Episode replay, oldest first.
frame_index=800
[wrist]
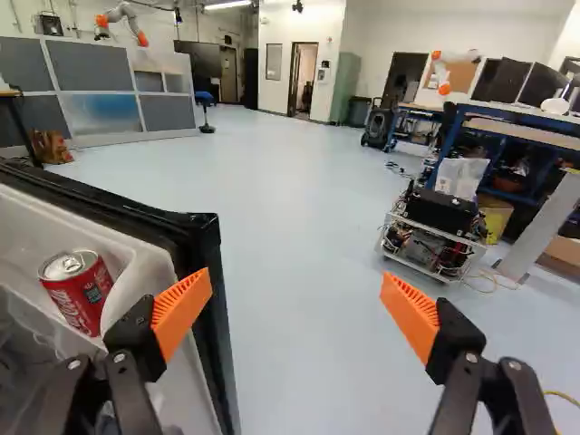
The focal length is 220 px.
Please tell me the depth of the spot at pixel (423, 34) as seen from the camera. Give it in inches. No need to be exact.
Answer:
I'd say 217 in.
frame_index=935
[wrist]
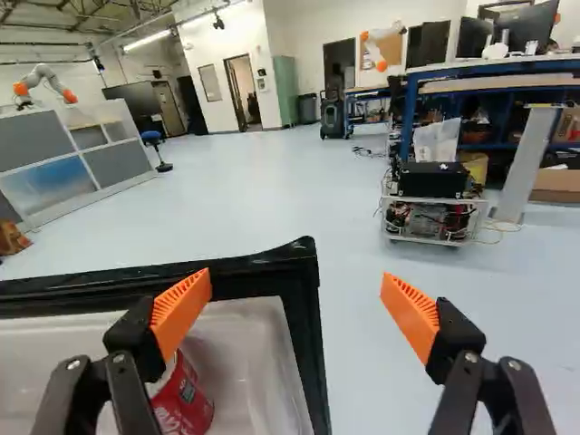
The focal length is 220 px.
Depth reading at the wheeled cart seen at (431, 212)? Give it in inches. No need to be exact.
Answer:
Estimated at 50 in.
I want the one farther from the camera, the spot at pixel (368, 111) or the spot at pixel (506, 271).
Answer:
It's the spot at pixel (368, 111).
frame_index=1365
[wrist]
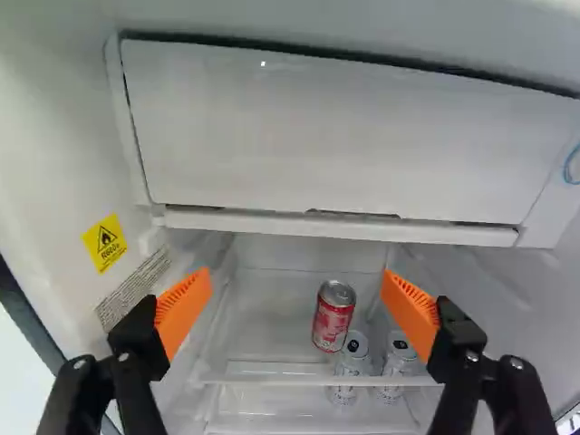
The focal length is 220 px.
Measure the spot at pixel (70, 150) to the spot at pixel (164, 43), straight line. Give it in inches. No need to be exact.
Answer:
Best guess: 3 in.
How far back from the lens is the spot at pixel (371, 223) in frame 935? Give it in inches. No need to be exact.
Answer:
About 68 in.
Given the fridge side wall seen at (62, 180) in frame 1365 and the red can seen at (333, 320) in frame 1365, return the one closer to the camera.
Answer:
the fridge side wall
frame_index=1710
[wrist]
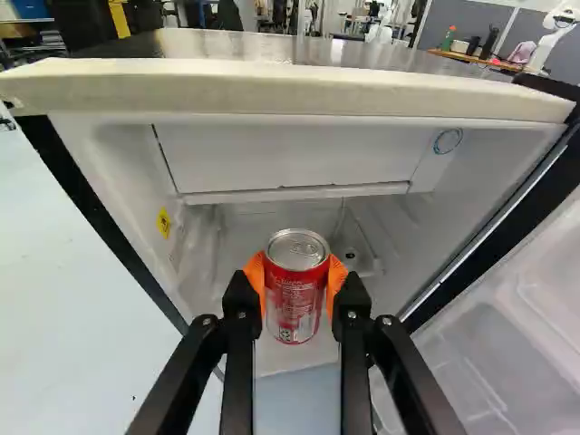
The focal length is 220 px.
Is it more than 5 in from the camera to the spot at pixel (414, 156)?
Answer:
Yes
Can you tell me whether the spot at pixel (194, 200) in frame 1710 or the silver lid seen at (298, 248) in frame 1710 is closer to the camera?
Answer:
The silver lid seen at (298, 248) in frame 1710, it seems.
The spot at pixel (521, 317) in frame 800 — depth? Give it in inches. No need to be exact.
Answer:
About 47 in.
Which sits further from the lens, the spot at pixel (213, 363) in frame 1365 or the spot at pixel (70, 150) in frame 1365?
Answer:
The spot at pixel (213, 363) in frame 1365 is more distant.
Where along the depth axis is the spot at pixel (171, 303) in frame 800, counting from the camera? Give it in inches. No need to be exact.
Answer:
Maybe 5 in.
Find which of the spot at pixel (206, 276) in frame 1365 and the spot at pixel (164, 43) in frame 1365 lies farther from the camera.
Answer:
The spot at pixel (206, 276) in frame 1365, by depth.
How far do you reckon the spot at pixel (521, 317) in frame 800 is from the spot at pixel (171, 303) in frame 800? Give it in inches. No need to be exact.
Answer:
About 69 in apart.
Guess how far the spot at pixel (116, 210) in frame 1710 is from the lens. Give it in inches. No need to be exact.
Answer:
That's 7 in.
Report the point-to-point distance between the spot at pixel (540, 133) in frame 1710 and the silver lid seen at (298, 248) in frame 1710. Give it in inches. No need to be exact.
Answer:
About 11 in.
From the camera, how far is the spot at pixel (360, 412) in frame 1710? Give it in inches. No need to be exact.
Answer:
The spot at pixel (360, 412) in frame 1710 sits about 3 in away.
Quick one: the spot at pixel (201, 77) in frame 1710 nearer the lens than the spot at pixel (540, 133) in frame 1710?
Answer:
Yes
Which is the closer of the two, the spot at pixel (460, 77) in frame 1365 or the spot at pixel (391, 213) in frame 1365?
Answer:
The spot at pixel (460, 77) in frame 1365.
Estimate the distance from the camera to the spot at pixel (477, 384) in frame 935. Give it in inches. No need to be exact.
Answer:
Depth: 4 in.
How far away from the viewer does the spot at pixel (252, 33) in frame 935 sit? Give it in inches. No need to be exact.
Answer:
Roughly 227 in from the viewpoint.
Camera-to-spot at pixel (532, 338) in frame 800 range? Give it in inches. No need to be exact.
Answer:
I'd estimate 42 in.
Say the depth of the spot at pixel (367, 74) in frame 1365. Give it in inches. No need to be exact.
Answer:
Close to 5 in.
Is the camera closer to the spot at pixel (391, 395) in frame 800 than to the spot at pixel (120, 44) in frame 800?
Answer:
Yes
